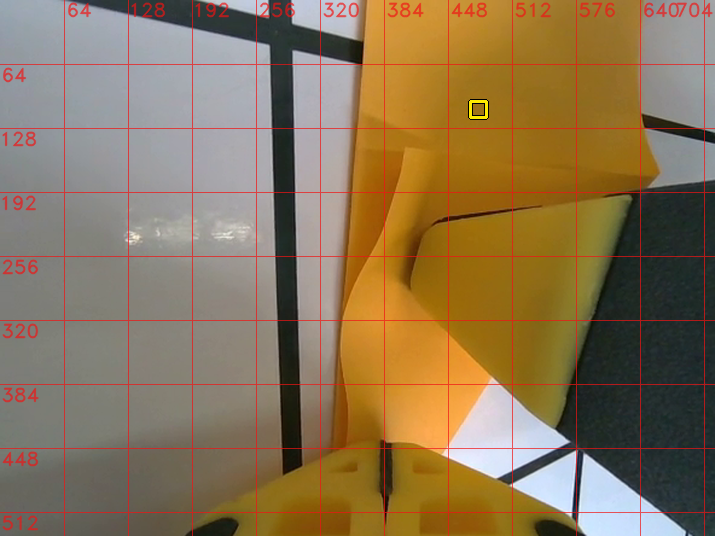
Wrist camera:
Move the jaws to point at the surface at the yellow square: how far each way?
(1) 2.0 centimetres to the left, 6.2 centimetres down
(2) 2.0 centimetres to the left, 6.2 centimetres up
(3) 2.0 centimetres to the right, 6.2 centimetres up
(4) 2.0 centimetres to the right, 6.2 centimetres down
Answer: (3)
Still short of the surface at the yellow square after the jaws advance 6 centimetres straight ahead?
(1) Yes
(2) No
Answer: (2)
